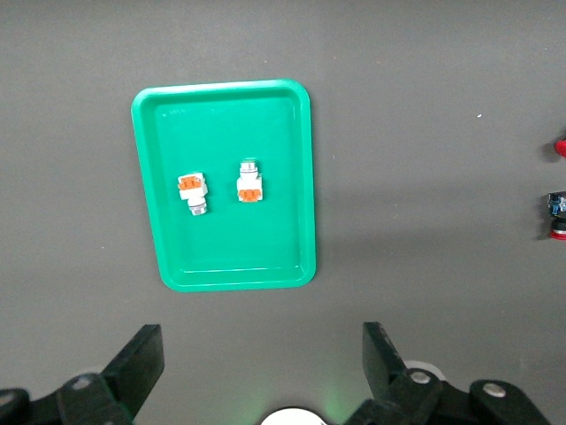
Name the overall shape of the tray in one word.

Rectangular

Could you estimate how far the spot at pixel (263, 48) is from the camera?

Looks like 50.2 centimeters.

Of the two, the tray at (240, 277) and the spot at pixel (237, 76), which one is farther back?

Farther: the tray at (240, 277)

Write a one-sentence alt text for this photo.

A green tray holding two small white and orange objects sits on a gray surface, with black gripper parts at the bottom edge.

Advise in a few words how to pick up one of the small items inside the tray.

Grip it gently by its sides.

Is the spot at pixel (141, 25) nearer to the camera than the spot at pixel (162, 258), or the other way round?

Going with the spot at pixel (141, 25).

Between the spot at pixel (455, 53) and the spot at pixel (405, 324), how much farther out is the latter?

Roughly 13.5 centimeters farther from the camera.

